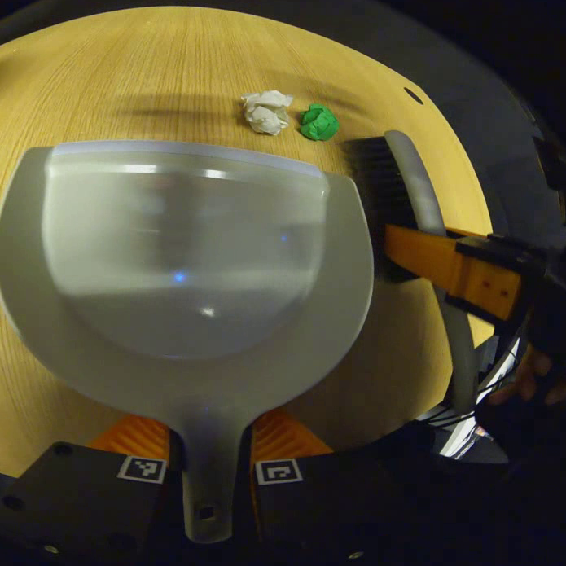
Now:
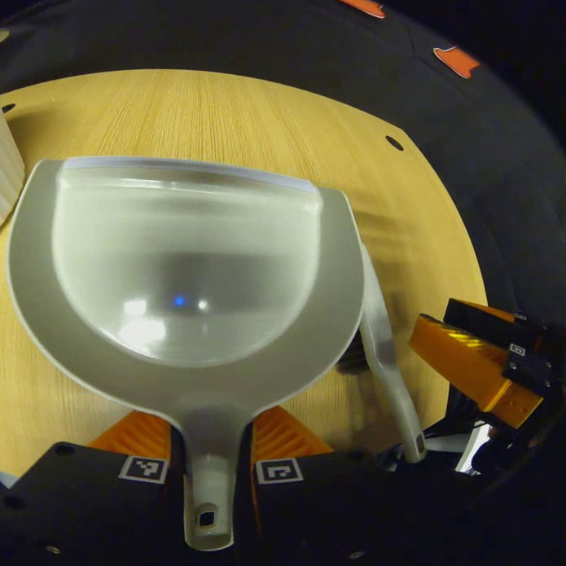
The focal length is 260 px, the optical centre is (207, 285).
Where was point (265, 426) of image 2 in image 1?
on the gripper
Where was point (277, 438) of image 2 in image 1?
on the gripper
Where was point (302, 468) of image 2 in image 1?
on the gripper
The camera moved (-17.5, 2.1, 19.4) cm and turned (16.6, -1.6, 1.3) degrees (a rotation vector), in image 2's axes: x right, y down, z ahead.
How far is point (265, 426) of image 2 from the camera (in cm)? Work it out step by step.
Same point in image 1: it moves with the camera, so can't triangulate
Depth ≈ 9.3 cm
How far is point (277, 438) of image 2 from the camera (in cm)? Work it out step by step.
Same point in image 1: it moves with the camera, so can't triangulate
Depth ≈ 8.3 cm
